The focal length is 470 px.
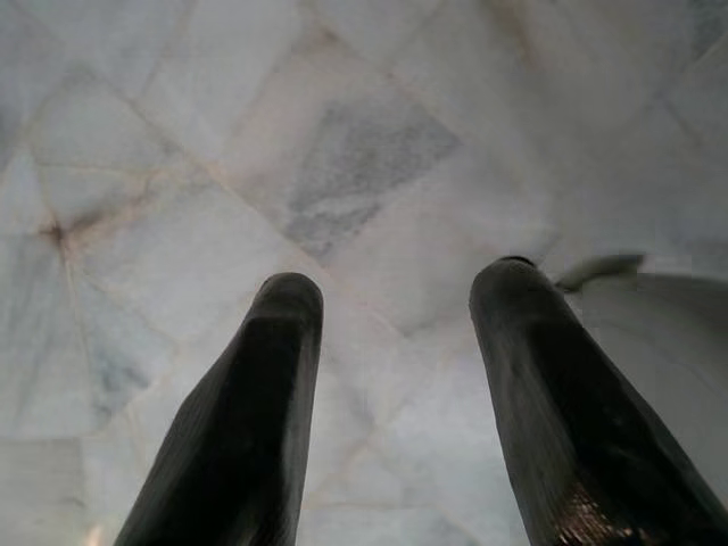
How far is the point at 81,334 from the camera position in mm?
716

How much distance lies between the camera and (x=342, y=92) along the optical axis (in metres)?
0.632

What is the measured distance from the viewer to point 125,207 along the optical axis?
27.01 inches

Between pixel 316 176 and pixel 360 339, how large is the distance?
9.29 inches

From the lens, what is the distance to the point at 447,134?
0.619 metres

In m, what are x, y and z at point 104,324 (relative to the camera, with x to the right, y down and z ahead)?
(-0.404, 0.079, 0.709)

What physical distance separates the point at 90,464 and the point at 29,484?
129 mm

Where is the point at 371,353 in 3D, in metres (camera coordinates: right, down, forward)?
(0.005, 0.113, 0.658)

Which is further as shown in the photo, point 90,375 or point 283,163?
point 90,375

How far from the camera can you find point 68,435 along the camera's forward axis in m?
0.745

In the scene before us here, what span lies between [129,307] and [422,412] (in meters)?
0.465

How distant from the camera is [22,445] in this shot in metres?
0.762

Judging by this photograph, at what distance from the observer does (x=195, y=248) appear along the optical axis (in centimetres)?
67.7

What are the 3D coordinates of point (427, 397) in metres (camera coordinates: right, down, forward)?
(0.084, 0.176, 0.655)

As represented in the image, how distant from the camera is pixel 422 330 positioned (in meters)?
0.645

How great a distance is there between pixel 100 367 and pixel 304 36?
0.581m

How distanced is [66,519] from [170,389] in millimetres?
320

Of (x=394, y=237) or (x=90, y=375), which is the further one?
(x=90, y=375)

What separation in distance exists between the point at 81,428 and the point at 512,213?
73.9 centimetres

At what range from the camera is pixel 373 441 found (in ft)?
2.200
